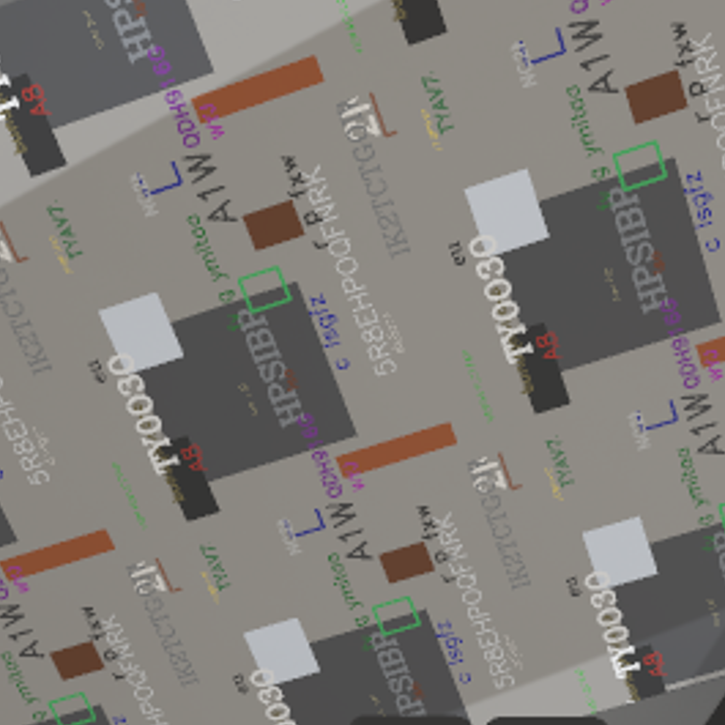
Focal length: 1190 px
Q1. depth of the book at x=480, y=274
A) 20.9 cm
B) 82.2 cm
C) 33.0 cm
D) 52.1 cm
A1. A

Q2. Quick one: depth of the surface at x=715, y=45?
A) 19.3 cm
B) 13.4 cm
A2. A

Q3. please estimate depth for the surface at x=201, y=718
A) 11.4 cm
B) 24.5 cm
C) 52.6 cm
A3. B

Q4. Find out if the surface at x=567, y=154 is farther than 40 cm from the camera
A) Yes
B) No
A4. B

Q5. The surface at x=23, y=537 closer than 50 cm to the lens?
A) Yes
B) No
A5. A

